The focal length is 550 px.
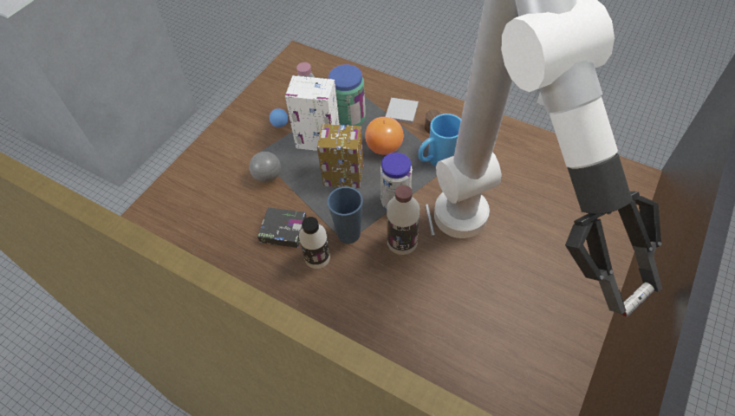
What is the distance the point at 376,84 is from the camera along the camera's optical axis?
137.2 centimetres

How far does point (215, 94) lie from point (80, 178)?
2.186ft

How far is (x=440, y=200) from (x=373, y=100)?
0.359 meters

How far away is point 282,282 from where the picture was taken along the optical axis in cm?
106.1

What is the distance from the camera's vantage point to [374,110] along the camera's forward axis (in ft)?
4.328

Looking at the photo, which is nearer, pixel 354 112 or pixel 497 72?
pixel 497 72

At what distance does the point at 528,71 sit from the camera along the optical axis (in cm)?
61.6

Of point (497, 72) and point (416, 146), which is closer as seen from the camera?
point (497, 72)

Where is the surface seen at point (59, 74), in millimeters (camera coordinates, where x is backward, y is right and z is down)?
(-1765, -984, -425)

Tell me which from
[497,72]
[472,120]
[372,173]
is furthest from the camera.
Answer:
[372,173]

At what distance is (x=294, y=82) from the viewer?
45.24 inches

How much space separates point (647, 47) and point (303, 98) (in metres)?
2.093

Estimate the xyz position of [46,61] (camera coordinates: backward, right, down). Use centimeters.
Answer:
(-170.8, -99.3, -45.2)

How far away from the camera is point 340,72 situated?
120.6cm

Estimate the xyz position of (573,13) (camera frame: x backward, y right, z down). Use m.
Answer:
(-0.592, 0.221, -0.208)

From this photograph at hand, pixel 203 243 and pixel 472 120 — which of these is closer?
pixel 472 120

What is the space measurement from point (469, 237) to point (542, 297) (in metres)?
0.179

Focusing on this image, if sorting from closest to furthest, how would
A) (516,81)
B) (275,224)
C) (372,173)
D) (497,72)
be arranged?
(516,81)
(497,72)
(275,224)
(372,173)

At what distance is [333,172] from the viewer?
114.8 cm

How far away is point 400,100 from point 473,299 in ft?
1.756

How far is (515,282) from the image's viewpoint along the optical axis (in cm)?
104.3

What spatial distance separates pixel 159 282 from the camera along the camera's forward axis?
489 mm

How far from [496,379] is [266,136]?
731mm
